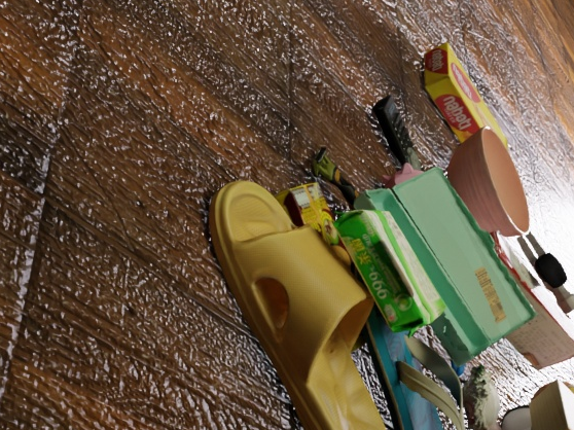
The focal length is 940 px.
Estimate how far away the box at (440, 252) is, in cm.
91.7
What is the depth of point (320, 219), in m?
0.810
